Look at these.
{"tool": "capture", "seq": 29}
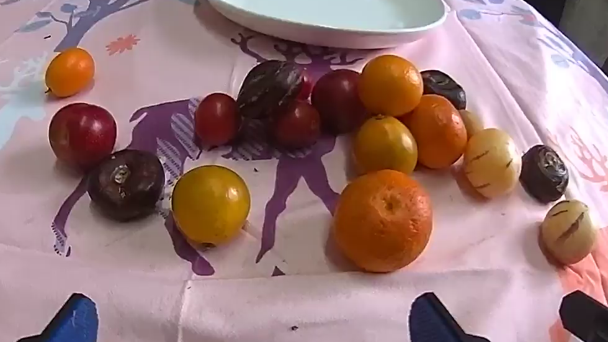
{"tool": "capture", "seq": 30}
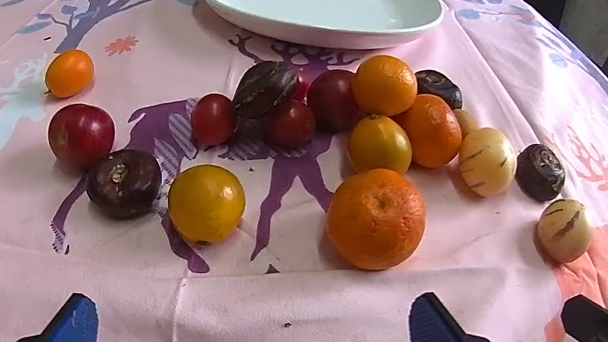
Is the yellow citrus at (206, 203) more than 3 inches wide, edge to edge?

nope

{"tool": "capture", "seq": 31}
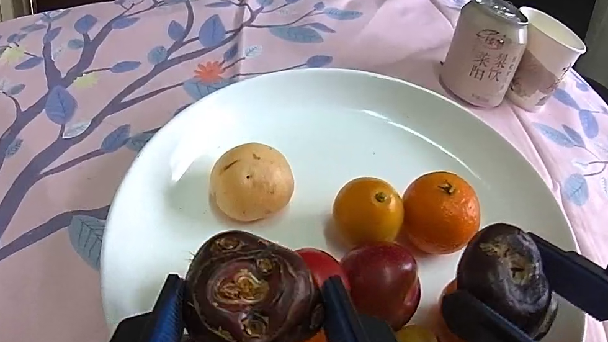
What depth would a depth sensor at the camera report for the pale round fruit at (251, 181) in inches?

From where the picture was taken, the pale round fruit at (251, 181) is about 7.3 inches away.

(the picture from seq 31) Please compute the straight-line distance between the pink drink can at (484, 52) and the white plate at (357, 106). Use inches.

The estimated distance from the white plate at (357, 106) to the pink drink can at (484, 52) is 5.1 inches.

